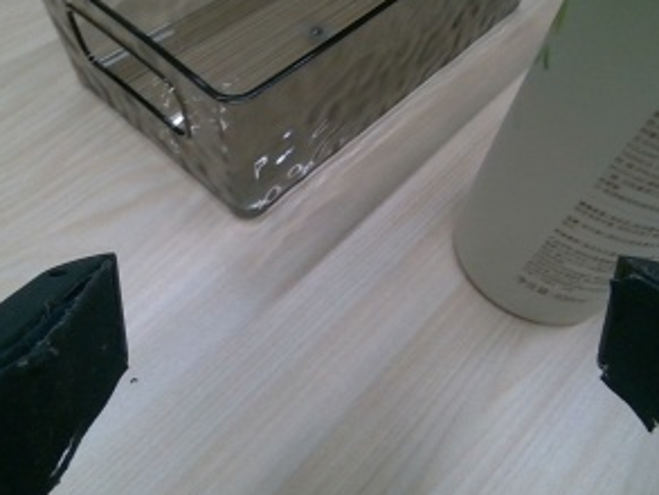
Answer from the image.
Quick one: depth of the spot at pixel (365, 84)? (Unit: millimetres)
Around 233 mm.

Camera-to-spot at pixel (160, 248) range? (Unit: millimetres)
The depth is 222 mm.

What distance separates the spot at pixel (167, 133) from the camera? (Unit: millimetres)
Roughly 229 mm from the viewpoint.

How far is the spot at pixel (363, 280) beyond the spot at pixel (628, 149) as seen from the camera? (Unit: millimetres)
86 mm farther.

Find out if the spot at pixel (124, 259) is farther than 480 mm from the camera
no

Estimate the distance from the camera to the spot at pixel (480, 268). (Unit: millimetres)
Roughly 212 mm.

